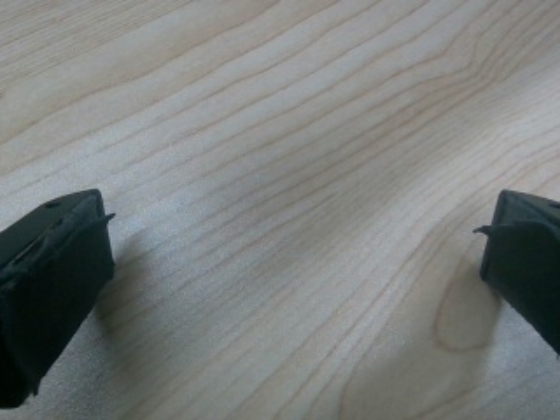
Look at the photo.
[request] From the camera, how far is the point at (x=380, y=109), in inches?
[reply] 4.5in from the camera.
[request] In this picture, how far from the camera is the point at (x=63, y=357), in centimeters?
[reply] That's 8.4cm.
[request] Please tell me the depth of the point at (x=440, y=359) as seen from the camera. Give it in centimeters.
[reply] It's about 8.9cm away.
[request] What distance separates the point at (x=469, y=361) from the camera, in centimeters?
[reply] 8.9cm or so.
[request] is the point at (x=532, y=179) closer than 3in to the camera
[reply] no
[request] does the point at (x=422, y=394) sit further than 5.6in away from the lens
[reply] no
